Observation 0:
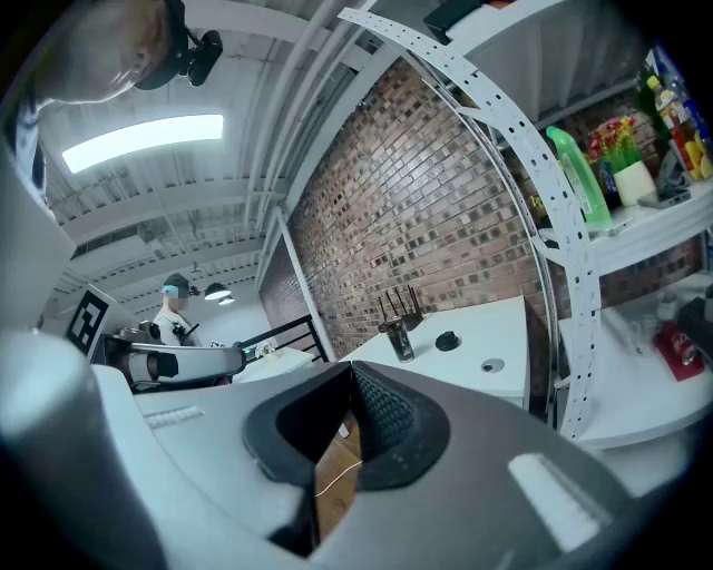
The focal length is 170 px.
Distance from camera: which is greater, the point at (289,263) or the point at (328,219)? the point at (289,263)
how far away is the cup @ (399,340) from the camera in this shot 23.1 inches
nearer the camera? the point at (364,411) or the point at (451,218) the point at (364,411)
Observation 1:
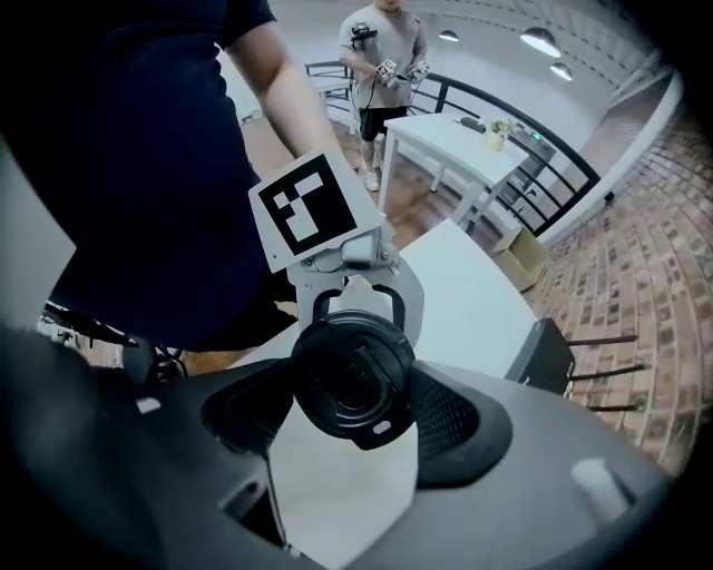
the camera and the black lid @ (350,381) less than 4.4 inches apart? yes
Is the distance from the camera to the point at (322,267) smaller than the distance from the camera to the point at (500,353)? yes
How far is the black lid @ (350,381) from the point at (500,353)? 14.2 inches
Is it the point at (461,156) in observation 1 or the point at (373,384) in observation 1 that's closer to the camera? the point at (373,384) in observation 1
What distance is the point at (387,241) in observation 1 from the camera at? 5.0 inches
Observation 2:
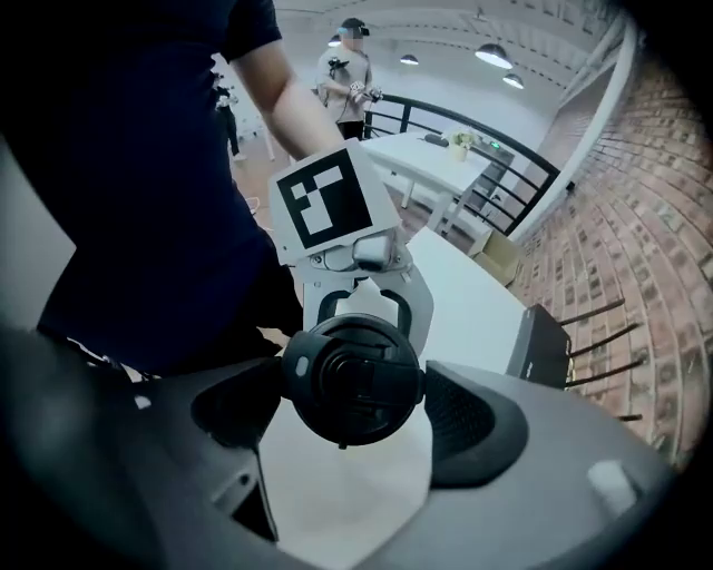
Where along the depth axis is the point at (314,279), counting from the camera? 5.7 inches
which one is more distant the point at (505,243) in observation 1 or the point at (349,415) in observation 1 the point at (505,243) in observation 1
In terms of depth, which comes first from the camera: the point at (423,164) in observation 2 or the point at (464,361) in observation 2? the point at (464,361) in observation 2
